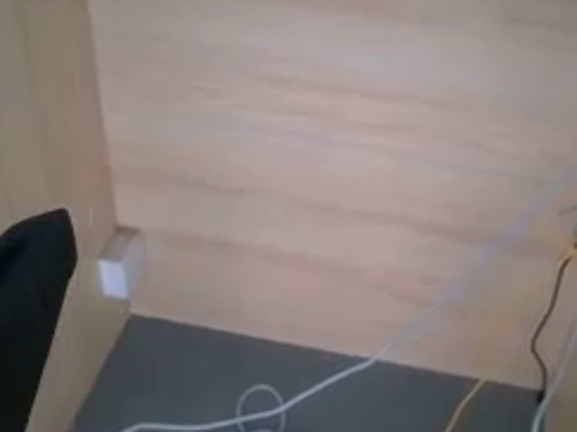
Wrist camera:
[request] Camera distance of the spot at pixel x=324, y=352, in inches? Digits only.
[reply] 51.7
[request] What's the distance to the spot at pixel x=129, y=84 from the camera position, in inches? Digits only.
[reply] 42.3
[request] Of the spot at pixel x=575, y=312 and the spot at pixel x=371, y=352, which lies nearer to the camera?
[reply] spot at pixel x=575, y=312
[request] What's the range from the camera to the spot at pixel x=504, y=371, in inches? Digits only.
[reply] 50.5
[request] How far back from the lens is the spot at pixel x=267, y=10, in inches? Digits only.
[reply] 38.0
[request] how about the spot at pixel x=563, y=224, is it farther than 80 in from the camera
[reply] No
